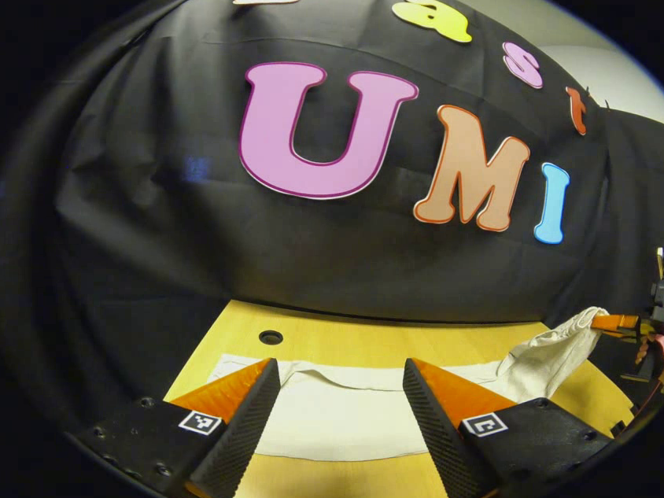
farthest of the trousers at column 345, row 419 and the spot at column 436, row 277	The spot at column 436, row 277
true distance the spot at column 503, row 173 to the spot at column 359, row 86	381 millimetres
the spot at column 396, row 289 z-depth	560 millimetres
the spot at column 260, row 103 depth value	391 millimetres
